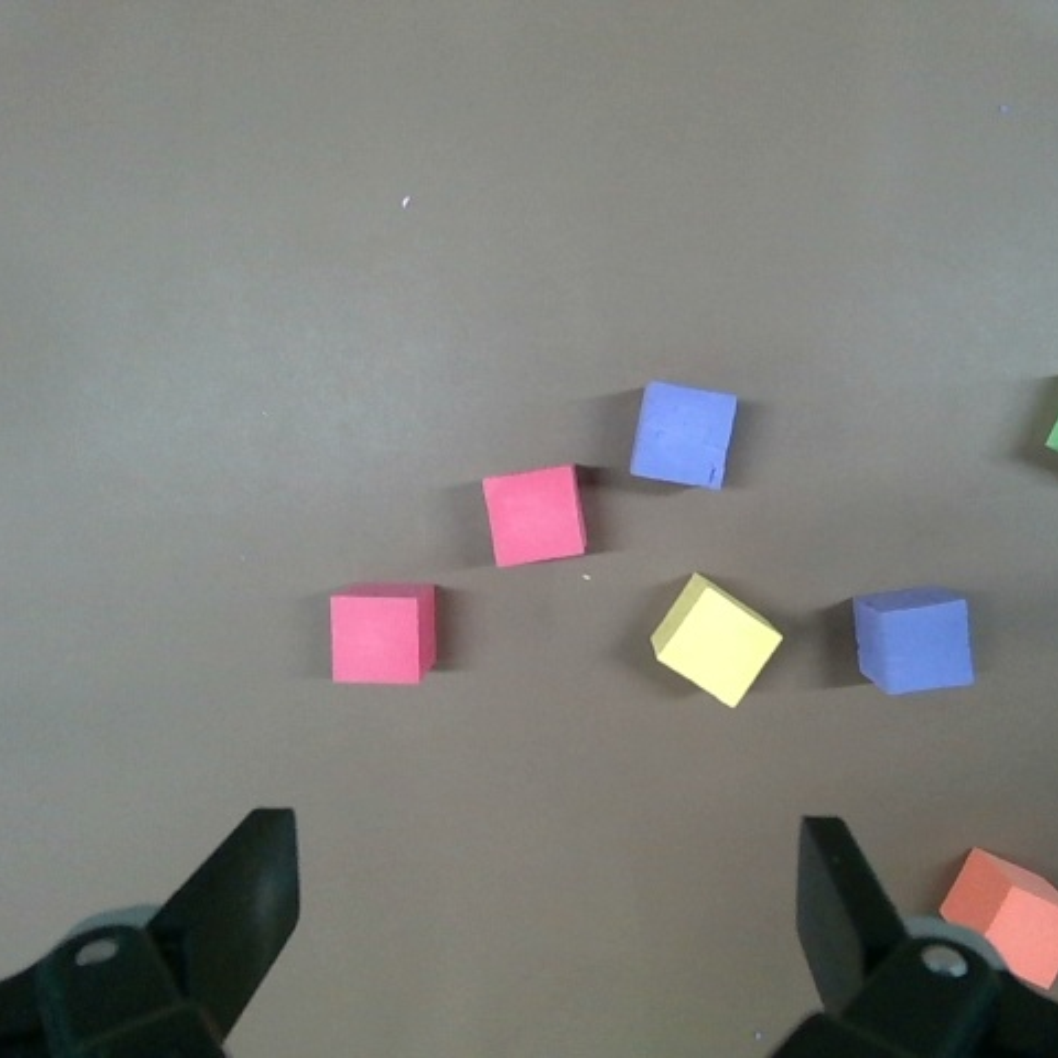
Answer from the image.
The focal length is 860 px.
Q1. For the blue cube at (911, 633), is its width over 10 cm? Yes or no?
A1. No.

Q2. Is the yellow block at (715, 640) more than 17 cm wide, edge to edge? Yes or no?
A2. No.

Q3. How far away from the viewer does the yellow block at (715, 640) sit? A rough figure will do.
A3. Around 57 cm.

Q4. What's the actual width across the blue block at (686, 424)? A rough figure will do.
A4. Around 6 cm.

